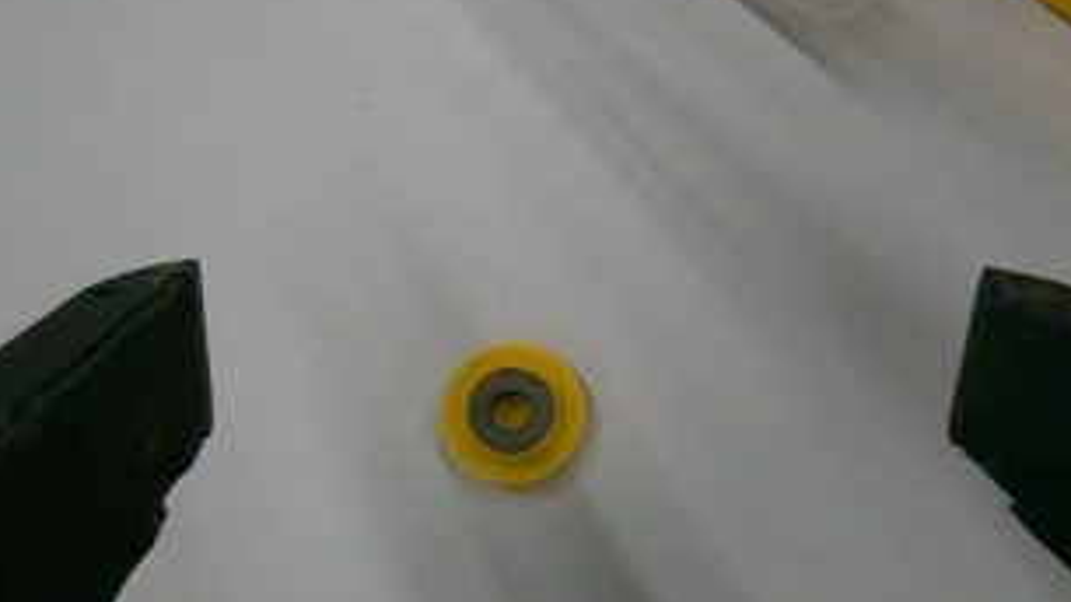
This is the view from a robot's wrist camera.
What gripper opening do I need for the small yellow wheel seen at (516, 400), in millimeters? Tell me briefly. To grasp the small yellow wheel seen at (516, 400), the gripper must open about 30 mm.
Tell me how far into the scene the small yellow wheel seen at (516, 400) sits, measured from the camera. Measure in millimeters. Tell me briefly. The distance from the camera to the small yellow wheel seen at (516, 400) is 163 mm.
